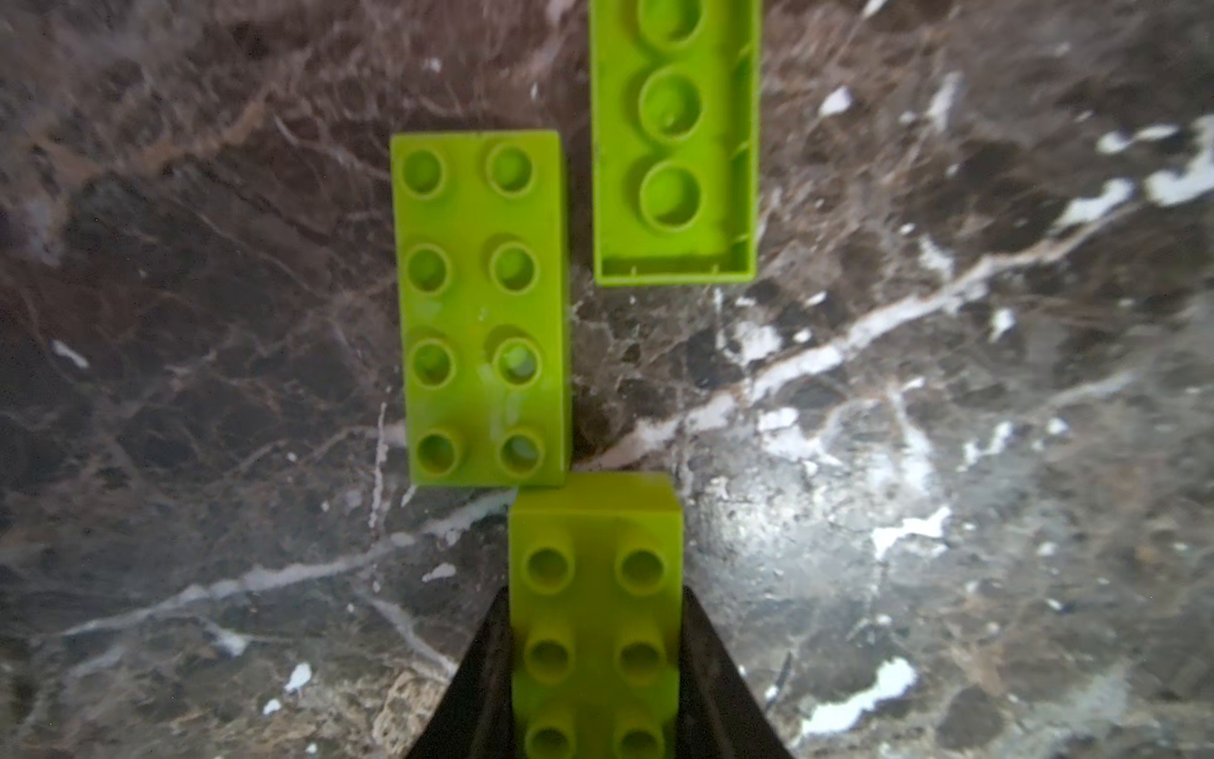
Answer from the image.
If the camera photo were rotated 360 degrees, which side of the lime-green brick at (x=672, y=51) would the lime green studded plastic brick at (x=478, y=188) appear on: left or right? left
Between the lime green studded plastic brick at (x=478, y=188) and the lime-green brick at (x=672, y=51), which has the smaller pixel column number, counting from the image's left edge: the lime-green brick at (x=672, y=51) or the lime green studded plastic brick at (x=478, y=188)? the lime green studded plastic brick
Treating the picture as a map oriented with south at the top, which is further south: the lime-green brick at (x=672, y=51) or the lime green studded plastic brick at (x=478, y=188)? the lime-green brick
